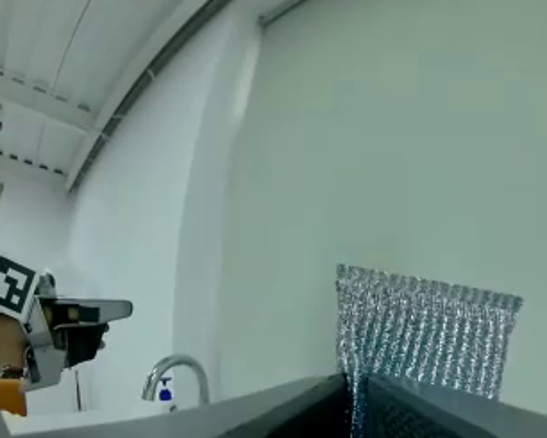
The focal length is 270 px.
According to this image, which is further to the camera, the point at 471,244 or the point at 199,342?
the point at 199,342

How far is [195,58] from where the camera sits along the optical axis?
4.500 ft

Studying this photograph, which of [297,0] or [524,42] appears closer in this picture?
[524,42]

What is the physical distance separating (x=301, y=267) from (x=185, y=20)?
5.442ft

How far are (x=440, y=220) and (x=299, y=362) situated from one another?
1.520 feet

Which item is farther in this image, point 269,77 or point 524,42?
point 269,77

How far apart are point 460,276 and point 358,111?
0.513 meters

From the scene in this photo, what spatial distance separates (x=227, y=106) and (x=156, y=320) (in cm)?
82.2

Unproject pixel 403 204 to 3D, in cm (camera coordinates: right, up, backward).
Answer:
(27.1, 3.5, -52.9)

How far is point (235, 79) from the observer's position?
115.6 centimetres

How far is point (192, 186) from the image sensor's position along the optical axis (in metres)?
0.933

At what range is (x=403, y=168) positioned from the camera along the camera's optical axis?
0.554 metres

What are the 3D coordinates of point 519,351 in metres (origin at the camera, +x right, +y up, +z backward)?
(0.388, -0.217, -0.285)

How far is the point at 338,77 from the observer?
80.0 cm

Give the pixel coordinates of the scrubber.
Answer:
(424, 333)

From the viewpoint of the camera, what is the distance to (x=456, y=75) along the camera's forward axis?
20.52 inches

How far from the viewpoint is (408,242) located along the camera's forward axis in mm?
496

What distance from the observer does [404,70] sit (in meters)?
0.634
